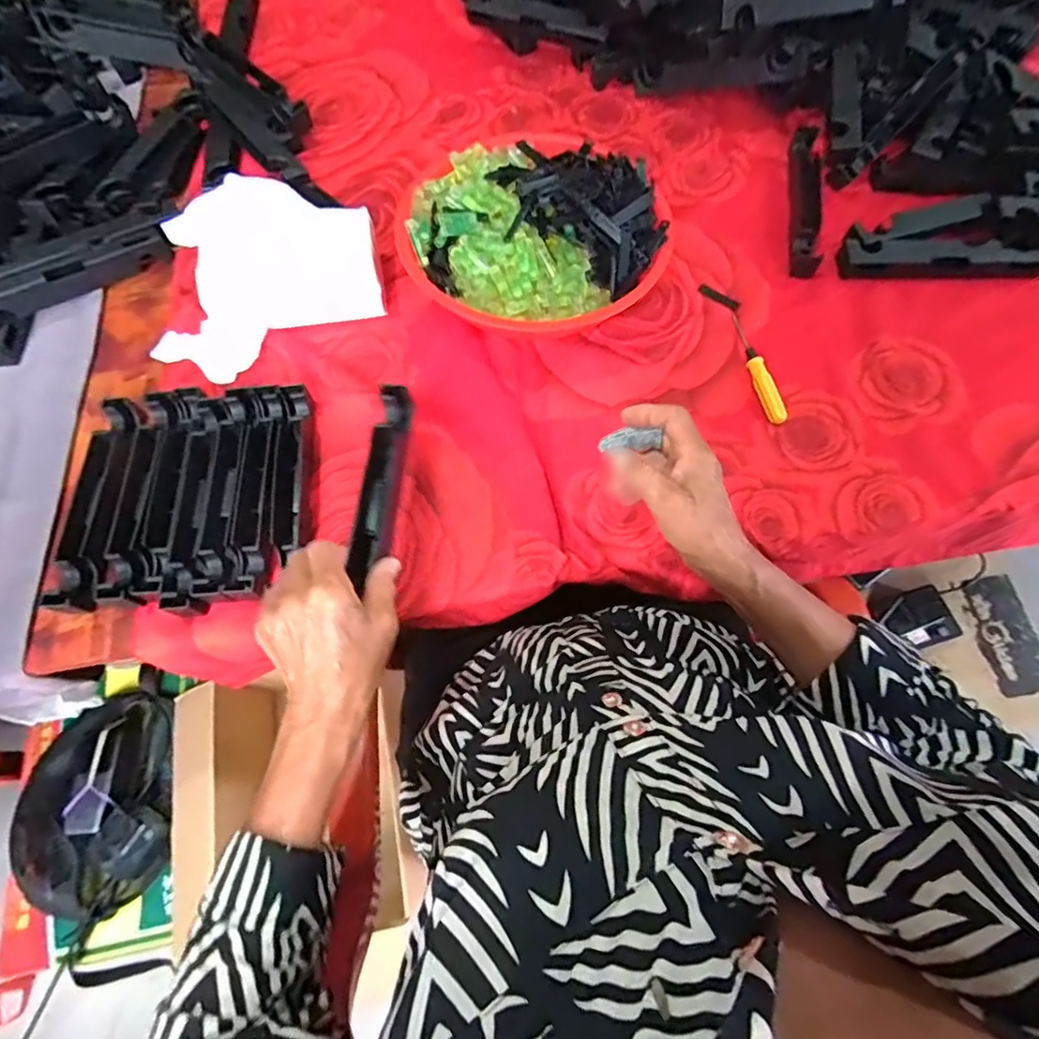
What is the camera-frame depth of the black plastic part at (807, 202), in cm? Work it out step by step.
Opposite edges: (804, 126), (805, 278)
Real span across the view ~ 16.6 cm
Apparent span = sqrt((805 - 804)**2 + (278 - 126)**2) = 152 px
Focal length ~ 560 px
Distance = focal length * real span / apparent span = 560 * 16.6 / 152 = 61.2 cm
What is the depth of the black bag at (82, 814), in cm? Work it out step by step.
Opposite edges: (147, 667), (82, 929)
Real span across the view ~ 37.7 cm
Apparent span = sqrt((147 - 82)**2 + (929 - 667)**2) = 270 px
Distance = focal length * real span / apparent span = 560 * 37.7 / 270 = 78.2 cm
